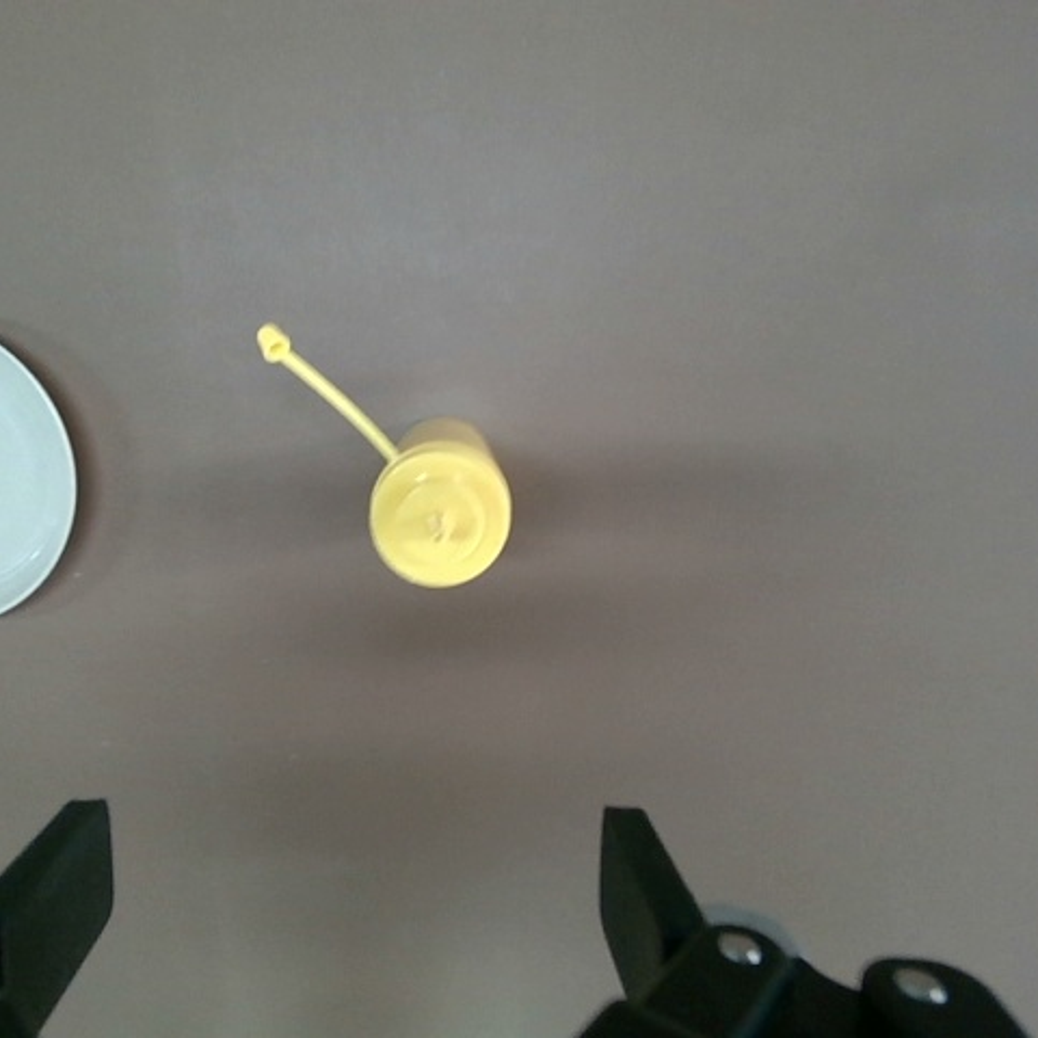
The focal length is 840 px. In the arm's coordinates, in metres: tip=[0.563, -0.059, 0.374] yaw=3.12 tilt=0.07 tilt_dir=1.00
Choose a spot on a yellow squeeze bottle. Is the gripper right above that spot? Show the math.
Yellow squeeze bottle: at (440, 498)
Spot straight below the gripper: (407, 571)
Offset right in the picture: about 0.015 m
Offset up in the picture: about 0.033 m
Picture right, in the arm's axes = (cos(yaw), sin(yaw)) = (cos(3.12), sin(3.12)) = (-1.000, 0.022)
Picture up, in the arm's axes = (-sin(yaw), cos(yaw)) = (-0.022, -1.000)
Move = offset right * picture right + offset up * picture up = 0.015 * (-1.000, 0.022) + 0.033 * (-0.022, -1.000) = (-0.016, -0.033) m
New position = tip + move = (0.563, -0.059) + (-0.016, -0.033) = (0.547, -0.092) m
Length of the move = sqrt((-0.016)^2 + (-0.033)^2) = 0.037 m
Lined up (within 0.02 m)? 0.037 >= 0.02, so no
